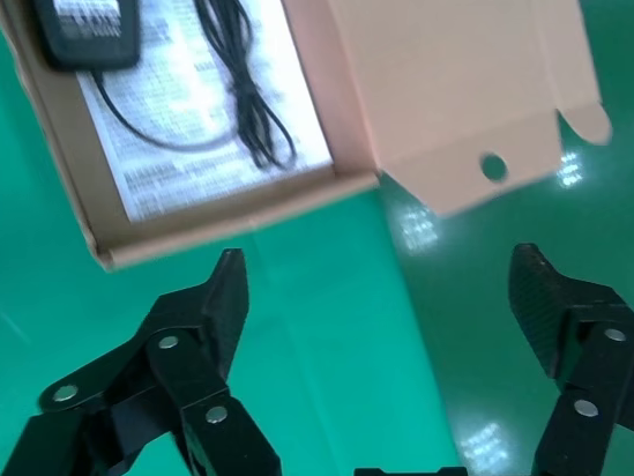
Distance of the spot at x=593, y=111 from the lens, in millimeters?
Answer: Roughly 421 millimeters.
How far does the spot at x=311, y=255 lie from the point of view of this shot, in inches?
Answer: Somewhere near 14.4 inches.
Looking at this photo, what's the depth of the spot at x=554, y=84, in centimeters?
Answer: Roughly 39.9 centimeters from the viewpoint.
